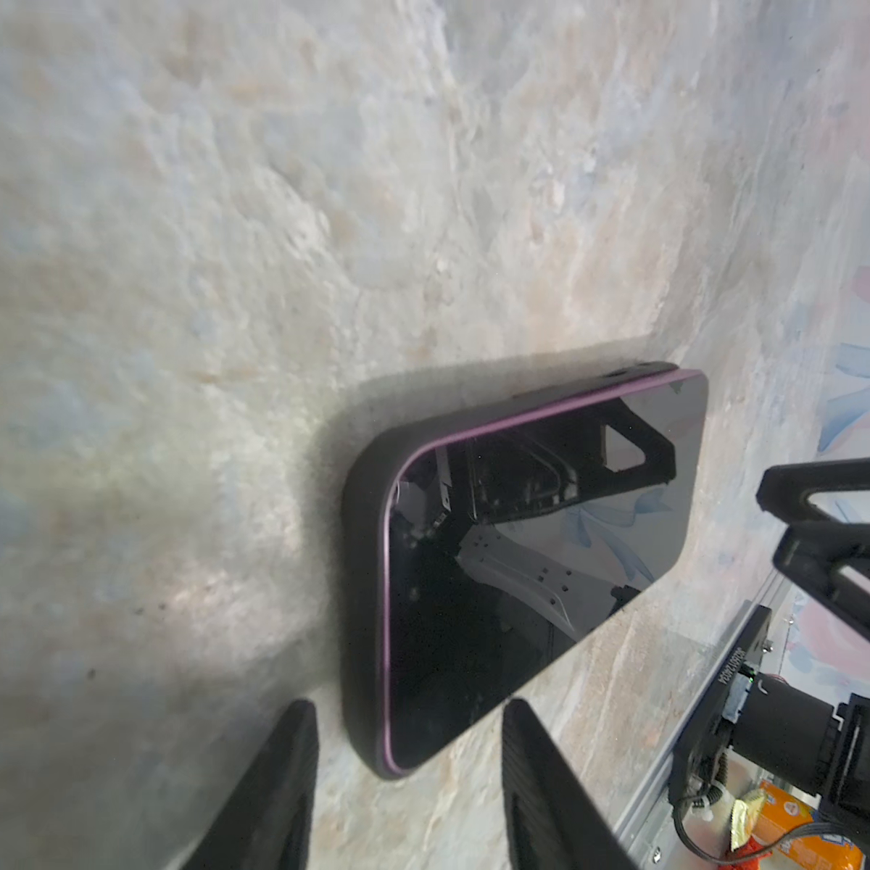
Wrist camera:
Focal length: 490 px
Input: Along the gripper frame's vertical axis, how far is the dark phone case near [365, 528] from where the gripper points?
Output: up by 3.6cm
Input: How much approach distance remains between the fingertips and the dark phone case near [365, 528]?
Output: about 1.1cm
